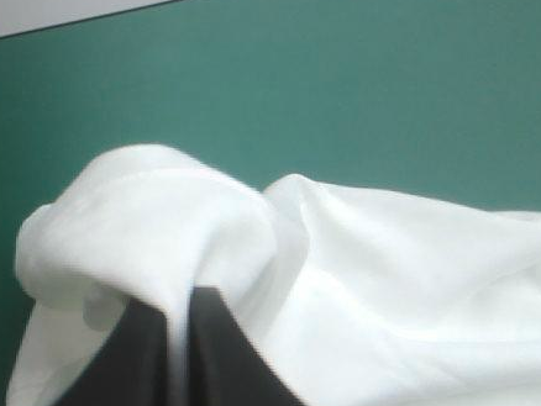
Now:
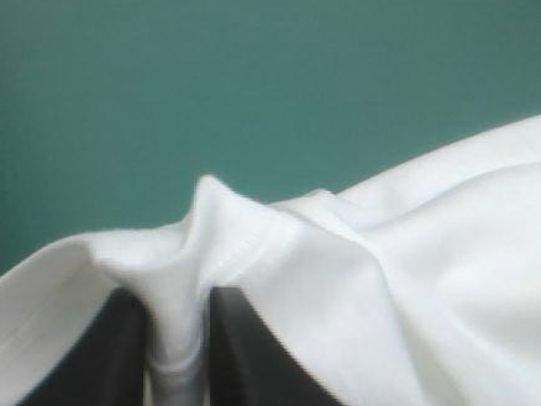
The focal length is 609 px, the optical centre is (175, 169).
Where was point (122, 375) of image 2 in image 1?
on the gripper
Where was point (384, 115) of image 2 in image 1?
out of view
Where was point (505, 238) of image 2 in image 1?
out of view
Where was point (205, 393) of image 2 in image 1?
moved
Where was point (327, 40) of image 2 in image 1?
out of view
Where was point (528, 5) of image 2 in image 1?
out of view
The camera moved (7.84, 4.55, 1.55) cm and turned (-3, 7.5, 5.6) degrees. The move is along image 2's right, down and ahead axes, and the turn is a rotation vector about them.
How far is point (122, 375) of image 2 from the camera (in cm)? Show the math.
Match in image 1: it moves with the camera, so can't triangulate
Estimated depth ≈ 8.6 cm
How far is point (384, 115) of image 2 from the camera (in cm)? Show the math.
Match in image 1: out of view, so can't triangulate
Estimated depth ≈ 26.1 cm
